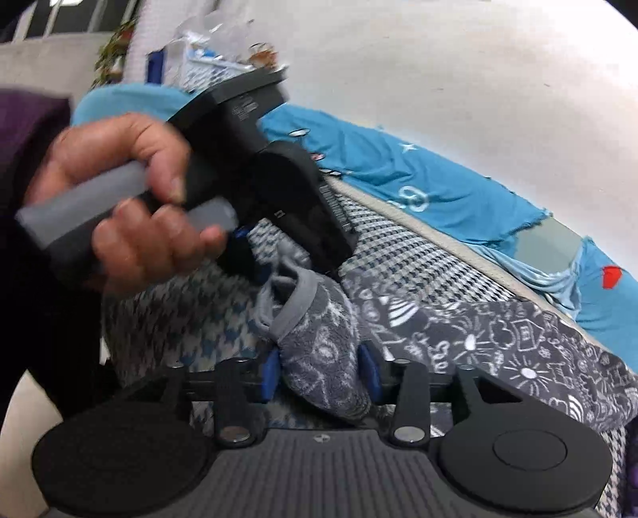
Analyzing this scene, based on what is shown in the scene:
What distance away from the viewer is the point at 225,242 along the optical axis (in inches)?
6.67

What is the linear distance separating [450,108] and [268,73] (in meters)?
0.641

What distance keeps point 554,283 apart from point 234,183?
57.4cm

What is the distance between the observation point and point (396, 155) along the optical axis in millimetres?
645

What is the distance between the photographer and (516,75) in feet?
1.540

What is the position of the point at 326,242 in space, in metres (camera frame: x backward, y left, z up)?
(-0.195, -0.004, 0.022)

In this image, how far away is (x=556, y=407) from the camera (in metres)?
0.190

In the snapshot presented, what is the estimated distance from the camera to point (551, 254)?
45.7 centimetres

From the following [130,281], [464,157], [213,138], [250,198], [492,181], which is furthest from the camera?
[464,157]

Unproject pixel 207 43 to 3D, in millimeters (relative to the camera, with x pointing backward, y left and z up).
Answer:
(-677, 361, 740)

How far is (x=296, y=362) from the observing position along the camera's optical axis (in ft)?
0.383

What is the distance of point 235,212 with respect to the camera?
18.3 cm

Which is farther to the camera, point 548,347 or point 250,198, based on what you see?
point 548,347

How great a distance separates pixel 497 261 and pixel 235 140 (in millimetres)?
535

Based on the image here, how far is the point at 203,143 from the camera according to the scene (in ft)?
0.492

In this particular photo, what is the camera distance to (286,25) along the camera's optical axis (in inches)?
33.99

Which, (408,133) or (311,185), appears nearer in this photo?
(311,185)

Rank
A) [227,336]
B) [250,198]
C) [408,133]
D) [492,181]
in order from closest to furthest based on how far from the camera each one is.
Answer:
[250,198] < [227,336] < [492,181] < [408,133]

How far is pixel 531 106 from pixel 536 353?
1.926 feet

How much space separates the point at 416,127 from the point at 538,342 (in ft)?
2.053

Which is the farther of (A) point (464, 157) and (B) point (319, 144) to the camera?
(B) point (319, 144)

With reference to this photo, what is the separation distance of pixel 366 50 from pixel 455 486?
99.2cm

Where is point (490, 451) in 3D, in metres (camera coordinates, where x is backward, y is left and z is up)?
(-0.045, -0.034, -0.036)
